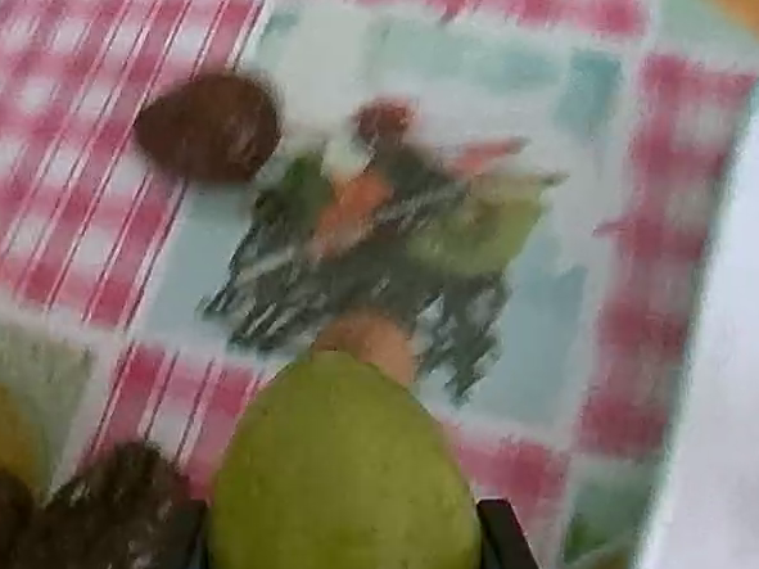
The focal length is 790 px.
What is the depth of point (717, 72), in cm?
21.0
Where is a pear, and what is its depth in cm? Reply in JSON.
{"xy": [346, 531], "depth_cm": 9.7}
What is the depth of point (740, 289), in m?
0.186
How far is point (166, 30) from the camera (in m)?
0.258
